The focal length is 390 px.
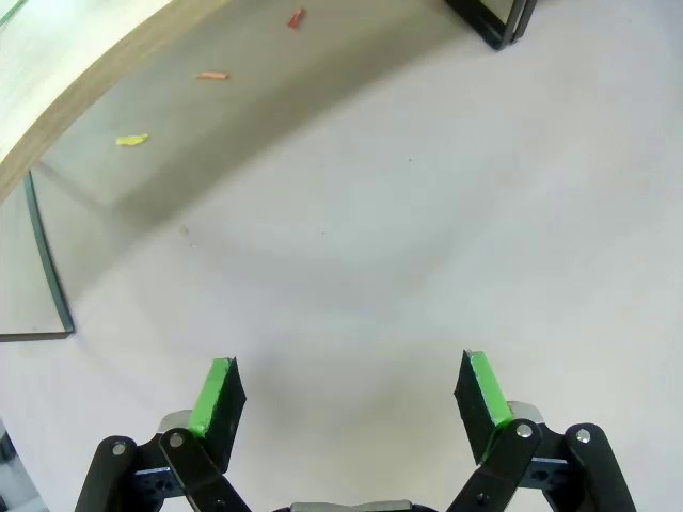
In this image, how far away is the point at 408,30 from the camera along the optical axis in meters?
0.245

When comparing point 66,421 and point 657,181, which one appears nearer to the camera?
point 657,181

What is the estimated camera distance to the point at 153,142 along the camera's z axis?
263 mm

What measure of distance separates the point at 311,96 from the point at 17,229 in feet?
0.992

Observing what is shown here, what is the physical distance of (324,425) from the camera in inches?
9.09

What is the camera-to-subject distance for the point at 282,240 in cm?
24.3

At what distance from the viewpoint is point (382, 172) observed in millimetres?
239

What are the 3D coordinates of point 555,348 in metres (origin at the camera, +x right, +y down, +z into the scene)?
(0.136, 0.055, 0.217)

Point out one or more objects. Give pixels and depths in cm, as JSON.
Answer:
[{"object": "yellow scrap", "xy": [133, 140], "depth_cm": 26.6}]

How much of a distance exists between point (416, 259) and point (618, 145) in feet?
0.573

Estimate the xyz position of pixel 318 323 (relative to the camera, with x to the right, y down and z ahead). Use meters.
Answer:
(-0.014, 0.038, 0.237)

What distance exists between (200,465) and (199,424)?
0.064ft

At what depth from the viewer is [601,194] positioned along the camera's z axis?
22.0cm

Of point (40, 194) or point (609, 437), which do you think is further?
point (40, 194)

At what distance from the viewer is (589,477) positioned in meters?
0.069

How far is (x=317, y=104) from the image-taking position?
0.248 m

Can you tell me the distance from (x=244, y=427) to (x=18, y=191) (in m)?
0.314

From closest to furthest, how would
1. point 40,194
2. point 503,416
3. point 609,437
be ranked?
point 503,416 → point 609,437 → point 40,194
